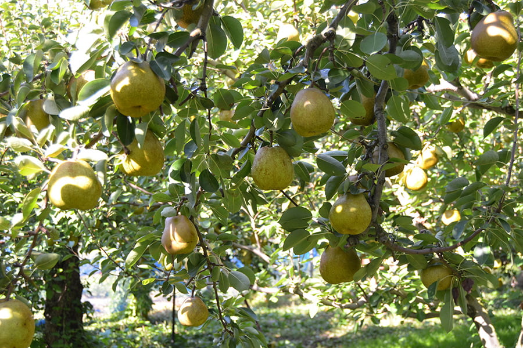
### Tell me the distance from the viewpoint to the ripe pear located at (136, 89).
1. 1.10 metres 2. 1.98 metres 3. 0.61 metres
1

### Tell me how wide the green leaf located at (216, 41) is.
0.04 metres.

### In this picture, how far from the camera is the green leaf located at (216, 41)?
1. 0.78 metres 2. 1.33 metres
2

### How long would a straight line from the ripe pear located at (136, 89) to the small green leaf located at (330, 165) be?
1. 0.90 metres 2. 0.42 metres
2

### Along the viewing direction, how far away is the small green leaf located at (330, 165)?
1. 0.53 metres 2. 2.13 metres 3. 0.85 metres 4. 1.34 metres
4

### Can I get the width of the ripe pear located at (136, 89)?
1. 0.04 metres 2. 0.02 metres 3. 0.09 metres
3

